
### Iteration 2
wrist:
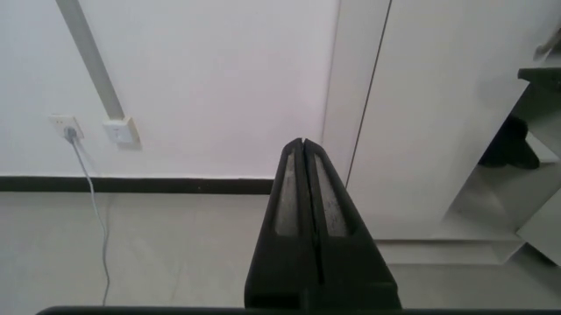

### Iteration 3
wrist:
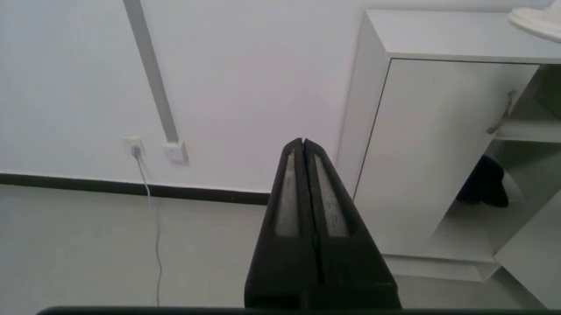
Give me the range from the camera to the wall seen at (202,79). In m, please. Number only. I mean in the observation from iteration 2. 0.629
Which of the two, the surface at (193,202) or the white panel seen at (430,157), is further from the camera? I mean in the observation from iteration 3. surface at (193,202)
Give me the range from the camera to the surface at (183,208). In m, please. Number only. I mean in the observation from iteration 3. 1.014
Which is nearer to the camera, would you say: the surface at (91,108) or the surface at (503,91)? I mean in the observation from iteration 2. surface at (503,91)
